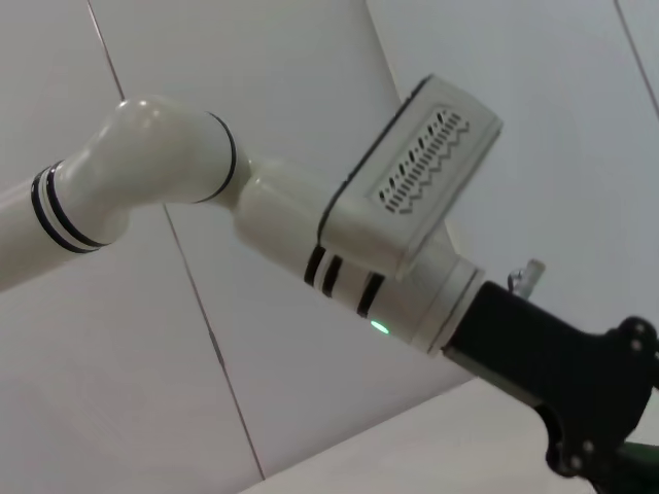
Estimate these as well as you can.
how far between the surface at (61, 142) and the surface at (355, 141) 38.2 centimetres
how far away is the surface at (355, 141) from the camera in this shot 88.6 centimetres
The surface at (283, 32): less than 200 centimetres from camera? yep
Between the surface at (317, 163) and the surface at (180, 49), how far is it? 23.0 centimetres
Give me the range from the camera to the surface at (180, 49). 81.5 centimetres
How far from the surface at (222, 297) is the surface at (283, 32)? 37.1 centimetres
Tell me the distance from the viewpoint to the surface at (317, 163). 86.8 centimetres
